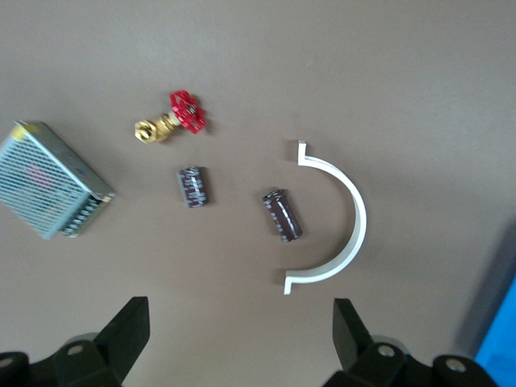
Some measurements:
### If the metal power supply were pushed to the right in the image, would it end up nearer the photo's centre?
Yes.

### After a horizontal flip of the image, would the metal power supply sit on the left side of the red handwheel?
No.

### With zero at the image's left edge, would a horizontal ruler reading at the dark brown electrolytic capacitor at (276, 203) exceed one at the red handwheel?
Yes.

